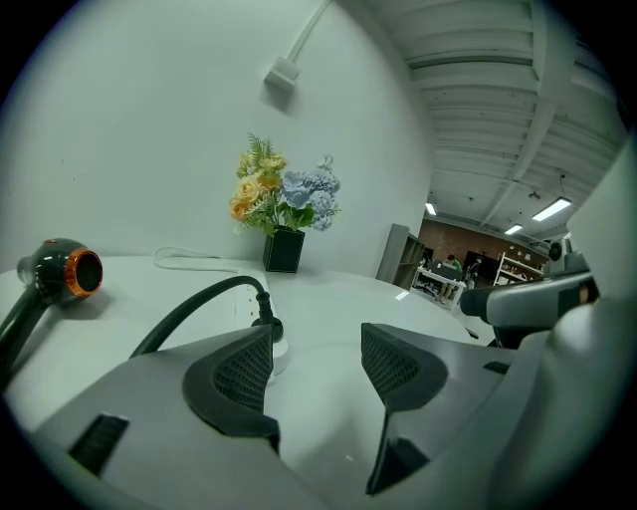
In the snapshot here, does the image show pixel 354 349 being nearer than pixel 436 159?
Yes

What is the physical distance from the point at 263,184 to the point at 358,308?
0.325 m

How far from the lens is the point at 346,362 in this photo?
0.580 feet

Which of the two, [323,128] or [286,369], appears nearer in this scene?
[286,369]

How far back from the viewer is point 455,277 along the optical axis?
109.16 inches

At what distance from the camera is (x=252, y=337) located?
71 mm

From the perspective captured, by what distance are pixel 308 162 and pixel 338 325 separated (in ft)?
1.681

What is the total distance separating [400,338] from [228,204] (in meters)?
0.462

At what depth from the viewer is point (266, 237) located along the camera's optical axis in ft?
1.444

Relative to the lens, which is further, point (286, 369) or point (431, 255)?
point (431, 255)

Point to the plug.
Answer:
(266, 319)

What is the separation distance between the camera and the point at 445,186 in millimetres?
2942

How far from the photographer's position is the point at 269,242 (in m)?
0.394

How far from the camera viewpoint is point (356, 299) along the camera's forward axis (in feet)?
1.215

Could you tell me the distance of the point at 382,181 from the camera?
82.9 cm

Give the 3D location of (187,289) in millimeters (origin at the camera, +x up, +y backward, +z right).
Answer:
(-65, -227, -244)

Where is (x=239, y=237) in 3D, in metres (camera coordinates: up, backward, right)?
(0.052, -0.423, -0.237)

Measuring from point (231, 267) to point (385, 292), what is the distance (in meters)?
0.471
